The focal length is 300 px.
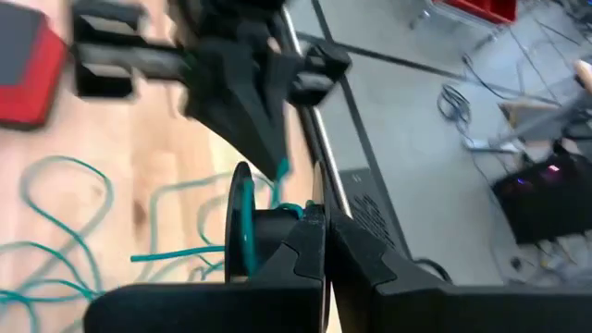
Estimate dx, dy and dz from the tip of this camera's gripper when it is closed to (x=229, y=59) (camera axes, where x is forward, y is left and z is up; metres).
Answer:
(0.061, 0.049, 0.081)

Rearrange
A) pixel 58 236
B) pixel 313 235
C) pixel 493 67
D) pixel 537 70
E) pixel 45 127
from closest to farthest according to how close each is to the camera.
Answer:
pixel 313 235
pixel 58 236
pixel 45 127
pixel 493 67
pixel 537 70

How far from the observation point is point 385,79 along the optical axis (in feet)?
6.748

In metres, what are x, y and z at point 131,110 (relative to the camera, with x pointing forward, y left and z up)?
(0.337, 0.188, 0.065)

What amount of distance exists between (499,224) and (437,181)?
21.94 inches

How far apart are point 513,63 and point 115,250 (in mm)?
4459

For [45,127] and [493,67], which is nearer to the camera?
[45,127]

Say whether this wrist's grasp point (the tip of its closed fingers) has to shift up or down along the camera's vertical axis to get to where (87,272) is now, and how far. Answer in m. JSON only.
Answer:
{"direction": "down", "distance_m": 0.073}

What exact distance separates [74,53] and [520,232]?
8.077 ft

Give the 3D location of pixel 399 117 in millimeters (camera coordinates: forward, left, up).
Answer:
(1948, -664, 333)

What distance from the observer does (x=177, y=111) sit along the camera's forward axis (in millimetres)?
364

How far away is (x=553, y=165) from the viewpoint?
1835 mm

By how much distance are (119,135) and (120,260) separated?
13.2 centimetres

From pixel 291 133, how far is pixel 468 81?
9.368 ft

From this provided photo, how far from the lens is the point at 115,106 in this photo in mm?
329

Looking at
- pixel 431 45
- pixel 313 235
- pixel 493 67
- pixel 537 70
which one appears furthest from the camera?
pixel 537 70

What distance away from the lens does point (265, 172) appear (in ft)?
0.572

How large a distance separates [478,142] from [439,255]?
1.133 metres

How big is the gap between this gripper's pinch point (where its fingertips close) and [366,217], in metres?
0.590

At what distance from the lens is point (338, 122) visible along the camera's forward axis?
5.395 feet

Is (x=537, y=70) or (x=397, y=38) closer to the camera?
(x=397, y=38)

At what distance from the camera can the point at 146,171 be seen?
12.48 inches

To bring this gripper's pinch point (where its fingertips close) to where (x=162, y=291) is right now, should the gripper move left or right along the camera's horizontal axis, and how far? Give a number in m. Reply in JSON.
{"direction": "left", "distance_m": 0.026}

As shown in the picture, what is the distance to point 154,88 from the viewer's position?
362mm

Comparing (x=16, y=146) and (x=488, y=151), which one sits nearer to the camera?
(x=16, y=146)

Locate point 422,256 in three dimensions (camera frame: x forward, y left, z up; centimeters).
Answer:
(152.3, -63.9, -45.4)

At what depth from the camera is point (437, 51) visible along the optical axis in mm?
2665
